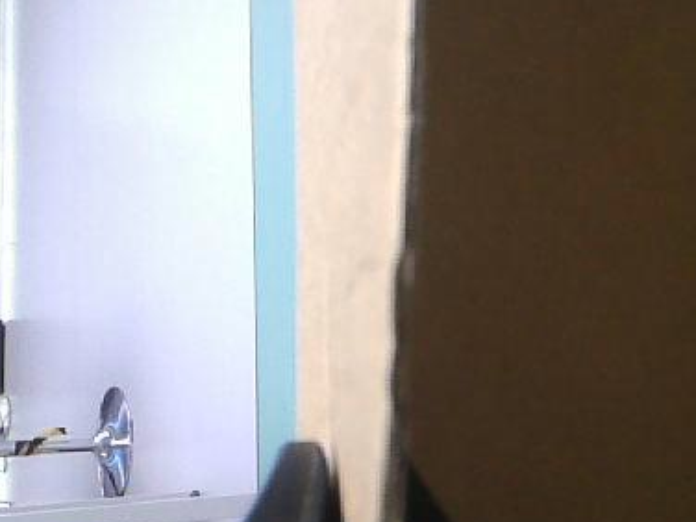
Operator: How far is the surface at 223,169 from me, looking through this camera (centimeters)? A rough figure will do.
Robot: 250 centimeters
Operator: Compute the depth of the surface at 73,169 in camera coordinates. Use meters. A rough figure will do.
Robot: 3.51 meters
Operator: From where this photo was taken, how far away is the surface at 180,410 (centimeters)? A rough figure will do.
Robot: 258 centimeters
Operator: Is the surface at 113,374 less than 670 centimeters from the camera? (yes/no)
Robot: Yes
